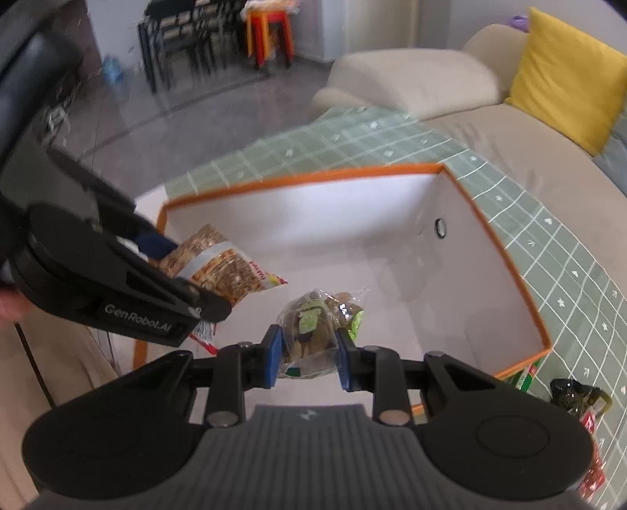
Is it point x=359, y=96 or the box at x=505, y=258 that's farther from the camera?
point x=359, y=96
Is the separation between point x=210, y=314 and the camera under 10 inches?
yes
Let me know the depth of point x=294, y=91.
65.2 inches
How far is point x=373, y=337 from where the picture was taken?
11.5 inches
Point x=526, y=139 or point x=228, y=334, which one's closer?
point x=228, y=334
